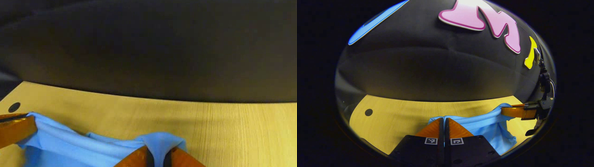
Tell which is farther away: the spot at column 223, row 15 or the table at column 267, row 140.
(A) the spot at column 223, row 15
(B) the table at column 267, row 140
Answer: B
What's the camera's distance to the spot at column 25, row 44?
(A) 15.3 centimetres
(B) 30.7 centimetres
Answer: B
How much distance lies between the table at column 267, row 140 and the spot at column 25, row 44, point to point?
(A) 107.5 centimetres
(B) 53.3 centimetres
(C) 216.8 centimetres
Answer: B
